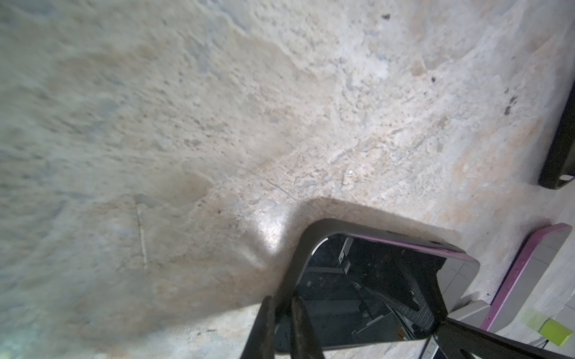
<question>farther from camera: pixel [474, 309] or pixel [451, 53]?</question>
<answer>Pixel [474, 309]</answer>
<question>At what distance from the camera does pixel [272, 338] appear? [centimetres]</question>
<answer>7.1 cm</answer>
<question>What is the depth value of pixel [273, 90]? [centimetres]</question>
<answer>7.0 cm</answer>
<question>distance from camera to pixel [450, 27]? [centimetres]</question>
<answer>8.9 cm</answer>
